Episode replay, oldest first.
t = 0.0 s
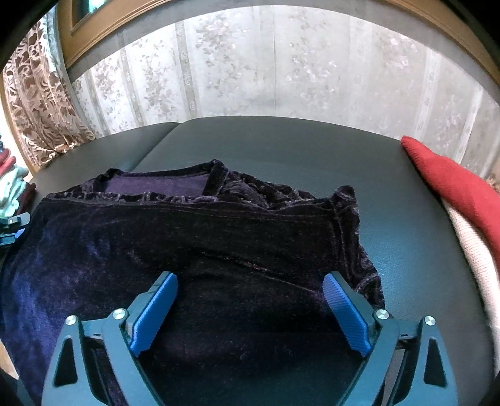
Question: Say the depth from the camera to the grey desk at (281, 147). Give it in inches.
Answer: Approximately 10.2 inches.

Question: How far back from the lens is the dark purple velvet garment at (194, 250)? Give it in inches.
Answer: Approximately 5.5 inches.

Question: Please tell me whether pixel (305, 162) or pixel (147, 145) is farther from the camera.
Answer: Pixel (147, 145).

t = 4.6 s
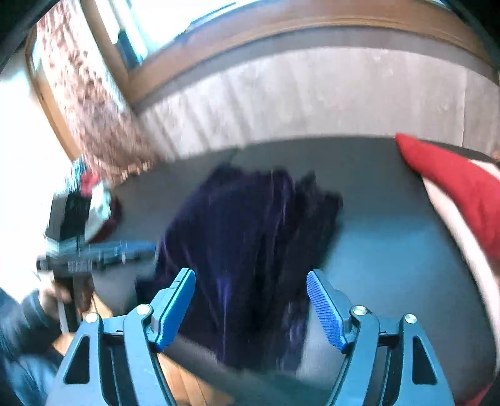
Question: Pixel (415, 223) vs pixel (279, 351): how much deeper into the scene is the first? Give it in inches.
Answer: Approximately 1.4 inches.

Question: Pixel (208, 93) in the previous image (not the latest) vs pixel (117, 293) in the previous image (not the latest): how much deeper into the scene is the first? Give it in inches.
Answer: Approximately 9.3 inches.

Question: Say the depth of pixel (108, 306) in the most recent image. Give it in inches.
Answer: Approximately 11.5 inches.

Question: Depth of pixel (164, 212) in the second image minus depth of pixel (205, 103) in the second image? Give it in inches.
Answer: Approximately -3.2 inches.

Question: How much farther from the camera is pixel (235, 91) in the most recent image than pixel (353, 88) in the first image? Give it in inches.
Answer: 7.9 inches.

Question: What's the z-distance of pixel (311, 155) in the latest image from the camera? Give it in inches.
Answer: Approximately 16.5 inches.

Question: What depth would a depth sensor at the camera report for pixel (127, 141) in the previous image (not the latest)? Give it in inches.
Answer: Approximately 14.3 inches.

